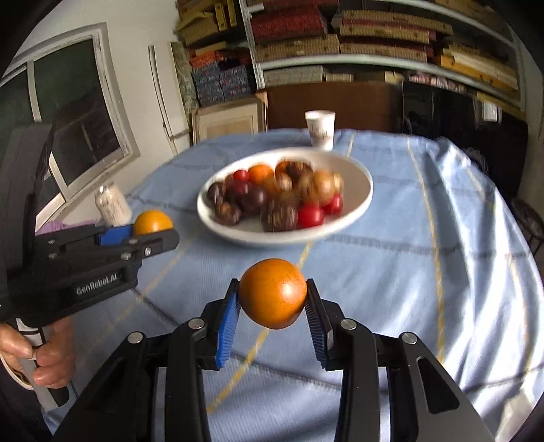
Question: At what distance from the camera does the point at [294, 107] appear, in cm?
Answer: 117.2 centimetres.

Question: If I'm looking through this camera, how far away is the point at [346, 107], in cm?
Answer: 104.5 centimetres.

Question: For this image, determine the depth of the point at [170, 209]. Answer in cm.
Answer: 36.8 centimetres.

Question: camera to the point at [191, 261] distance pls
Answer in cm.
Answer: 25.4 centimetres.

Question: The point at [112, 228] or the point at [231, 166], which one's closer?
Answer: The point at [112, 228].

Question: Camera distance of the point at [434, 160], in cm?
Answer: 34.4 centimetres.

